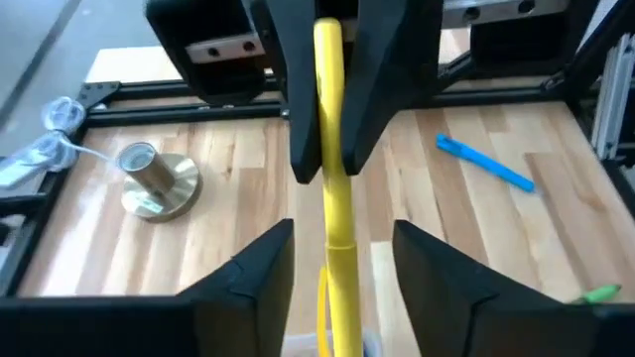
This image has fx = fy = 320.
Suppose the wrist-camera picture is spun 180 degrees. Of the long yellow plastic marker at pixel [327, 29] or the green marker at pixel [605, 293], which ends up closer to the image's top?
the green marker
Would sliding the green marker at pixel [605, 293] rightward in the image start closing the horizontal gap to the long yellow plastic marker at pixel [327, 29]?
no
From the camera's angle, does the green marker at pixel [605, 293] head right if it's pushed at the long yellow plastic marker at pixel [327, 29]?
no
